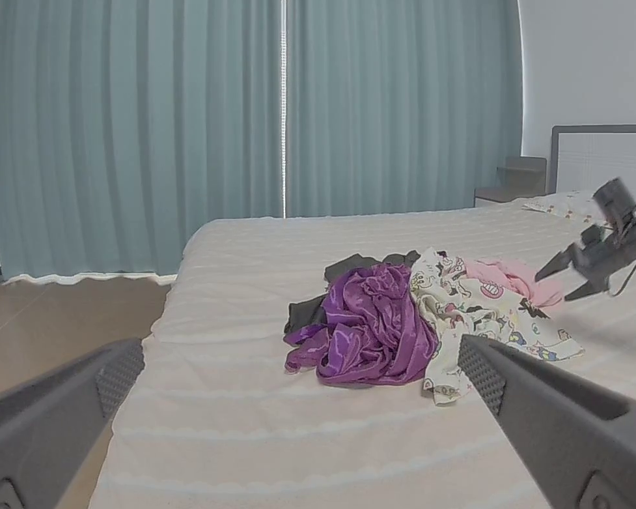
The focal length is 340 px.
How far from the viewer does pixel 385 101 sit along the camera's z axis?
1731 millimetres

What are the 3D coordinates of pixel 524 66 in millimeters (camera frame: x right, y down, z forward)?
(1425, -1186, 1829)

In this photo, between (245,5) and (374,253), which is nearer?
(374,253)

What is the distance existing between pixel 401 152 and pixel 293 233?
3.102ft

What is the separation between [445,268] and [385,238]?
1.824ft

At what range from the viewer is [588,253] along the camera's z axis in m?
0.46

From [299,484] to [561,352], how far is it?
466 millimetres

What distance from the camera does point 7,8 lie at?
1066 millimetres

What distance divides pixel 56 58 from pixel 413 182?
211.9cm

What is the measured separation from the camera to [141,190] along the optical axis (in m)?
1.59

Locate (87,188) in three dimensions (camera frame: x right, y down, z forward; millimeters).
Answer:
(-1212, -297, 1522)

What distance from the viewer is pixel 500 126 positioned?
1970 mm

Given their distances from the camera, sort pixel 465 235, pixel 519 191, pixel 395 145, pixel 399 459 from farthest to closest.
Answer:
1. pixel 519 191
2. pixel 395 145
3. pixel 465 235
4. pixel 399 459

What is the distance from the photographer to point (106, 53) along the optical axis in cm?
131.9

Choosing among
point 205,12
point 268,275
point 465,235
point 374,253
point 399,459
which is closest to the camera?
point 399,459

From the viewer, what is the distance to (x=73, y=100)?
1.36 meters

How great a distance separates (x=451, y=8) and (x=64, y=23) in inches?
89.02

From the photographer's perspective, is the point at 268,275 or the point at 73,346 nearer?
the point at 268,275

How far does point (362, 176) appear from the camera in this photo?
183.1 cm

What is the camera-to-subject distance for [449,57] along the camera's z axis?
68.08 inches

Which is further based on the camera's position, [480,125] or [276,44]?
[480,125]

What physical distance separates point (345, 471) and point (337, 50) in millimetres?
1795

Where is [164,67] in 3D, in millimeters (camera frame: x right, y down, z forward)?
(-779, -911, 1412)
